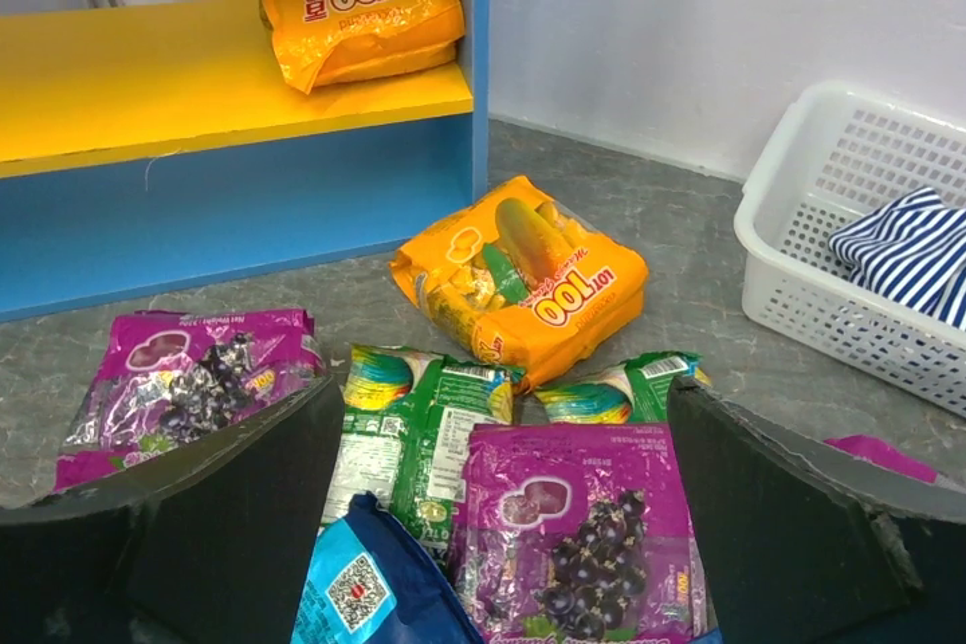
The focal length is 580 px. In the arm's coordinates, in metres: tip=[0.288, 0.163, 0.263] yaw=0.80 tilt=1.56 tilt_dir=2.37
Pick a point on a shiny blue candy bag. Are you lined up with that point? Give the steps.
Shiny blue candy bag: pixel (380, 597)
Going straight down, the gripper lands at: (494, 585)
Offset right in the image ~ -0.059 m
Offset up in the image ~ -0.006 m
Image right, in the arm's axes = (cos(yaw), sin(yaw)) = (cos(0.80), sin(0.80)) = (0.697, 0.717)
Image up, in the arm's axes = (-sin(yaw), cos(yaw)) = (-0.717, 0.697)
Move = offset right * image right + offset up * image up = -0.059 * (0.697, 0.717) + (-0.006) * (-0.717, 0.697) = (-0.037, -0.046) m
Goal = tip + move = (0.288, 0.163) + (-0.037, -0.046) = (0.251, 0.117) m
Length of the move = sqrt((-0.037)**2 + (-0.046)**2) = 0.059 m
Lined up (within 0.02 m)? 0.059 >= 0.02, so no
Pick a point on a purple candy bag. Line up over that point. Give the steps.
Purple candy bag: pixel (193, 369)
Going straight down, the gripper lands at: (494, 585)
Offset right in the image ~ -0.196 m
Offset up in the image ~ 0.126 m
Image right, in the arm's axes = (cos(yaw), sin(yaw)) = (cos(0.80), sin(0.80)) = (0.697, 0.717)
Image up, in the arm's axes = (-sin(yaw), cos(yaw)) = (-0.717, 0.697)
Move = offset right * image right + offset up * image up = -0.196 * (0.697, 0.717) + 0.126 * (-0.717, 0.697) = (-0.227, -0.053) m
Goal = tip + move = (0.288, 0.163) + (-0.227, -0.053) = (0.061, 0.110) m
Length of the move = sqrt((-0.227)**2 + (-0.053)**2) = 0.233 m
Lined up already (within 0.02 m)? 0.233 >= 0.02, so no
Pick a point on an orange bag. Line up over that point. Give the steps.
Orange bag: pixel (522, 281)
Going straight down, the gripper lands at: (494, 585)
Offset right in the image ~ 0.016 m
Offset up in the image ~ 0.213 m
Image right, in the arm's axes = (cos(yaw), sin(yaw)) = (cos(0.80), sin(0.80)) = (0.697, 0.717)
Image up, in the arm's axes = (-sin(yaw), cos(yaw)) = (-0.717, 0.697)
Move = offset right * image right + offset up * image up = 0.016 * (0.697, 0.717) + 0.213 * (-0.717, 0.697) = (-0.142, 0.160) m
Goal = tip + move = (0.288, 0.163) + (-0.142, 0.160) = (0.146, 0.323) m
Length of the move = sqrt((-0.142)**2 + 0.160**2) = 0.214 m
Lined up already (within 0.02 m)? 0.214 >= 0.02, so no
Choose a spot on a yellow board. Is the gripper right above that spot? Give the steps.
Yellow board: pixel (99, 86)
Going straight down, the gripper lands at: (494, 585)
Offset right in the image ~ -0.291 m
Offset up in the image ~ 0.308 m
Image right, in the arm's axes = (cos(yaw), sin(yaw)) = (cos(0.80), sin(0.80)) = (0.697, 0.717)
Image up, in the arm's axes = (-sin(yaw), cos(yaw)) = (-0.717, 0.697)
Move = offset right * image right + offset up * image up = -0.291 * (0.697, 0.717) + 0.308 * (-0.717, 0.697) = (-0.424, 0.006) m
Goal = tip + move = (0.288, 0.163) + (-0.424, 0.006) = (-0.136, 0.169) m
Length of the move = sqrt((-0.424)**2 + 0.006**2) = 0.424 m
Lined up (within 0.02 m)? 0.424 >= 0.02, so no
